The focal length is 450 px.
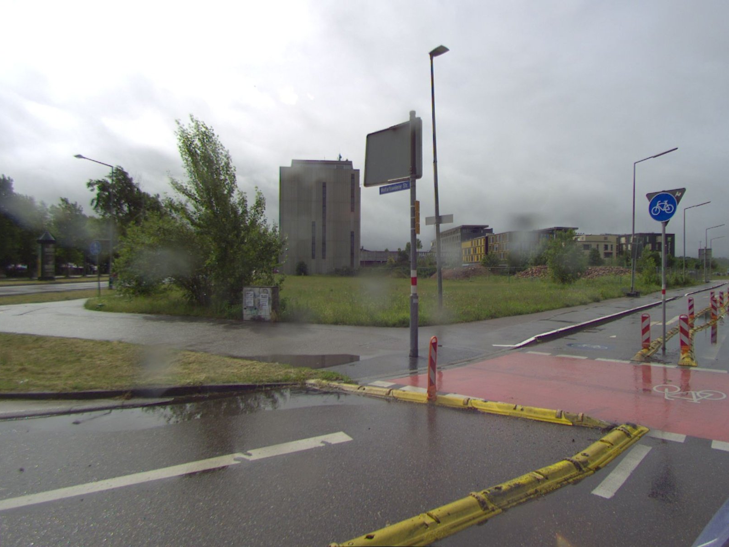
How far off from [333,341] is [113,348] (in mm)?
4398

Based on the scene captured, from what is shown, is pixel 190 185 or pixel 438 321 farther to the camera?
pixel 190 185

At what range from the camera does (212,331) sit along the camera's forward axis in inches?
467

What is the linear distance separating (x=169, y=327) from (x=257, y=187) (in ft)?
17.4

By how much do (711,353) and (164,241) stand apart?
52.1 feet

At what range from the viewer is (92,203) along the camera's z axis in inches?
1570

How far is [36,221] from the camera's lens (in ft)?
202

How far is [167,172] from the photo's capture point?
1485 cm

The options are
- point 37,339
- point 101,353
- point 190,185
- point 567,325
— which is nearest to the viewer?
point 101,353

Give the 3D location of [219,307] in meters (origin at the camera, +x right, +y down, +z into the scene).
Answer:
(-4.70, 1.07, 15.03)

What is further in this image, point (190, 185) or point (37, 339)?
point (190, 185)

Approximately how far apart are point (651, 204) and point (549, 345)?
364cm

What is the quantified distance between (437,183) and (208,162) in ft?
24.0

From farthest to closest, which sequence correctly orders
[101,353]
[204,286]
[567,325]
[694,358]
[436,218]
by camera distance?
[204,286]
[436,218]
[567,325]
[101,353]
[694,358]

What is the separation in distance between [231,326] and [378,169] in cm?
619

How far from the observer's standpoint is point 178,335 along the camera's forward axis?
11112mm

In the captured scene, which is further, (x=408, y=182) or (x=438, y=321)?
(x=438, y=321)

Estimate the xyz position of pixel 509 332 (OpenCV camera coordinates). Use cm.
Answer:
(367, 142, 1127)

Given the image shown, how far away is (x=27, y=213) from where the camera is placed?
2391 inches

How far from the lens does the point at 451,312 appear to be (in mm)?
14003

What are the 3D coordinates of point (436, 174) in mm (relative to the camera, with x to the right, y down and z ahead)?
(2300, -3020, 14161)

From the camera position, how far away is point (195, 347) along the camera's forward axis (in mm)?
9506

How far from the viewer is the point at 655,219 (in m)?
9.21
